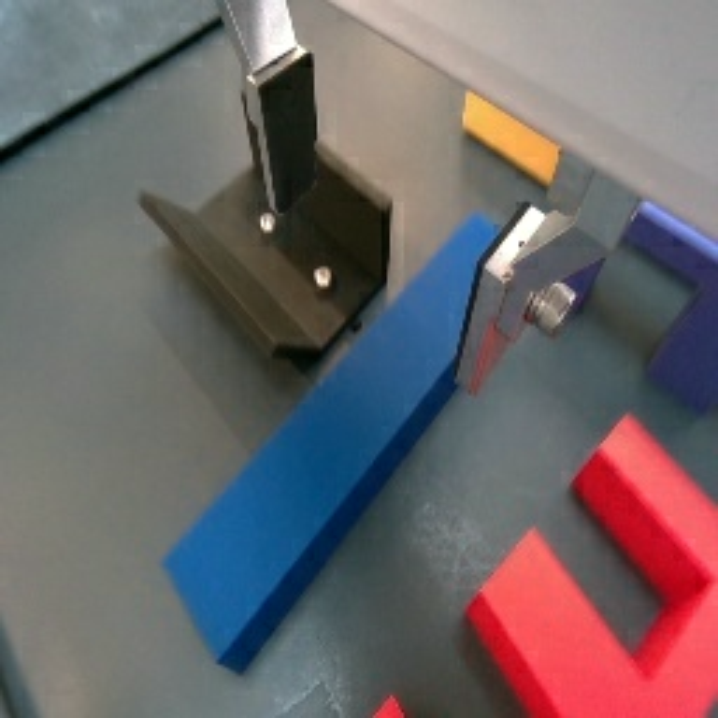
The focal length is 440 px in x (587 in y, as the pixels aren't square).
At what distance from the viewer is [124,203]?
303mm

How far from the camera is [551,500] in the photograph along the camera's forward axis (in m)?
0.21

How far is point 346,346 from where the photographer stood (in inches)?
9.80

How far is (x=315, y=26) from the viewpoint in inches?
15.58

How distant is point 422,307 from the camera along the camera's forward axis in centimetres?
21.4

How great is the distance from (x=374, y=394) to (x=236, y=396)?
8.4 cm

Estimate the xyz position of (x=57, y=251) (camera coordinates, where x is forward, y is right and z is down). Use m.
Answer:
(0.284, -0.192, -0.053)

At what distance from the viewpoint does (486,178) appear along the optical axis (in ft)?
1.00

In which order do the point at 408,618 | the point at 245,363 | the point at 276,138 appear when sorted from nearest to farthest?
1. the point at 276,138
2. the point at 408,618
3. the point at 245,363

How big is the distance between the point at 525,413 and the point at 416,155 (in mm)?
165

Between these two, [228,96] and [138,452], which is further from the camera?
[228,96]

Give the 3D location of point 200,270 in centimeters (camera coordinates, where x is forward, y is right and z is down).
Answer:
(22.9, -7.9, -3.5)

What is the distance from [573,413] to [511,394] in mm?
32

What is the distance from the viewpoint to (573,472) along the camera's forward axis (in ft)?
0.71

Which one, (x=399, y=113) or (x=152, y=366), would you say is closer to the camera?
(x=152, y=366)

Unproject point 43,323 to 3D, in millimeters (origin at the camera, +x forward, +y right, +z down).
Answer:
(259, -184, -16)

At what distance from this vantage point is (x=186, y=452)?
0.22 meters

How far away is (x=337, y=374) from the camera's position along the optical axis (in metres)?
0.20

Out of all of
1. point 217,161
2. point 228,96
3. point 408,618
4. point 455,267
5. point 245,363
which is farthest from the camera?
point 228,96

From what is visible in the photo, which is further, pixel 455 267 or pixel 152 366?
pixel 152 366

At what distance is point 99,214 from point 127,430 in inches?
5.32

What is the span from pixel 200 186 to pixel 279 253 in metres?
0.08

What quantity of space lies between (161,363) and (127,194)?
0.12 metres
